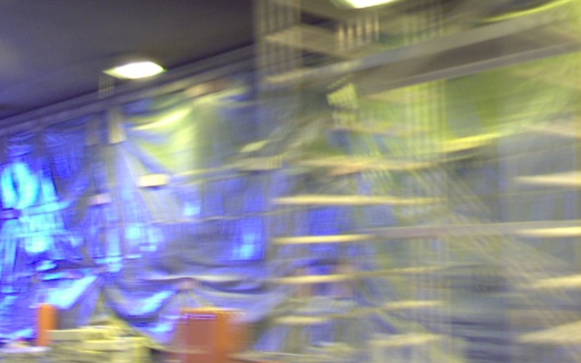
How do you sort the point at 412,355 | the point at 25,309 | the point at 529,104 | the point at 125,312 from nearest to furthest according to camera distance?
the point at 529,104, the point at 412,355, the point at 125,312, the point at 25,309

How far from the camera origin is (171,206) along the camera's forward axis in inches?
436

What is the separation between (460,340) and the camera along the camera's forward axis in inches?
287

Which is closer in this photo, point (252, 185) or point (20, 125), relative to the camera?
point (252, 185)

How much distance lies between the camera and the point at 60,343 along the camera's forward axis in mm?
10632

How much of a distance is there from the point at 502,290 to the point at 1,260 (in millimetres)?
10363

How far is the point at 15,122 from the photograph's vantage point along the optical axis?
14.2 m

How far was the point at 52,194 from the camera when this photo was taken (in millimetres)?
13379

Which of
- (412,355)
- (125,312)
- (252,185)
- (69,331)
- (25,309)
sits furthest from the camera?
(25,309)

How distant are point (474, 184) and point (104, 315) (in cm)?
677

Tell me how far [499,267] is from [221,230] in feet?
14.0

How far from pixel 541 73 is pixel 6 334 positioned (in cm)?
1268

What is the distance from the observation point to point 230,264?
10.1 m

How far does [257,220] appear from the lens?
9.78m

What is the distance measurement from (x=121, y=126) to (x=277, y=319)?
15.1 ft

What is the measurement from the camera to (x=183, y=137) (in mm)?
11015

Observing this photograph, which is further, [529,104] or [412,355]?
[412,355]

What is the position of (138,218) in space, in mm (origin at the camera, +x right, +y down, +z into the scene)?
(-2266, 568, 11566)

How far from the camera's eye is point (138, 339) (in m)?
10.7

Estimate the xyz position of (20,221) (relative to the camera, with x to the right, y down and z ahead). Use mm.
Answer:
(-4839, 753, 14089)

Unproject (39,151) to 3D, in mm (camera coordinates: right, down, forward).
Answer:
(-4376, -462, 13824)

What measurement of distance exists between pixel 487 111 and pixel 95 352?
621cm

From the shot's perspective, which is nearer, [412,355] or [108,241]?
[412,355]
